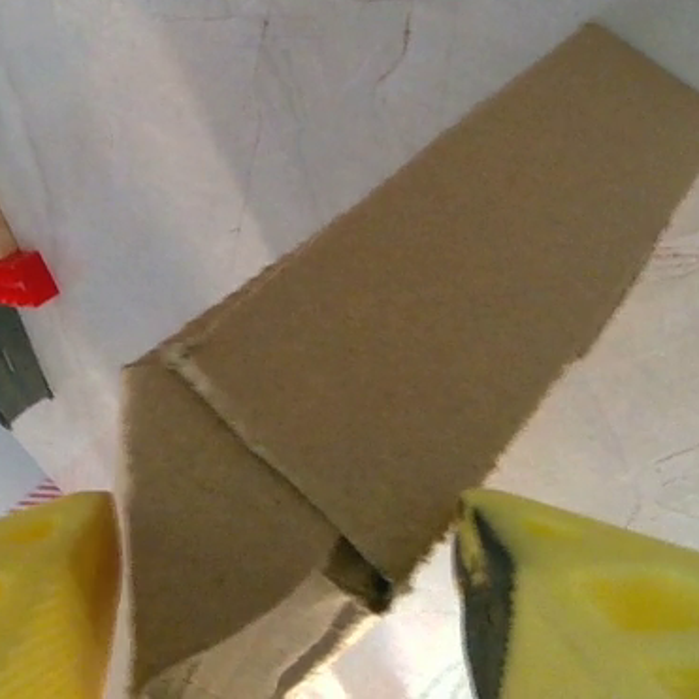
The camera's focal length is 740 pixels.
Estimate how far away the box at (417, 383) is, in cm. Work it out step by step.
Actual size ≈ 3.9 cm
Edge pixels: (298, 247), (491, 467)
Size in the image = √((491 − 298)² + (467 − 247)²) = 293 px
Depth = focal length × actual size / size in the image = 740 × 3.9 / 293 = 9.8 cm
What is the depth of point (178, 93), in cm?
29.4
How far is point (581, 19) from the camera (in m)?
0.176
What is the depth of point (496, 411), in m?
0.100
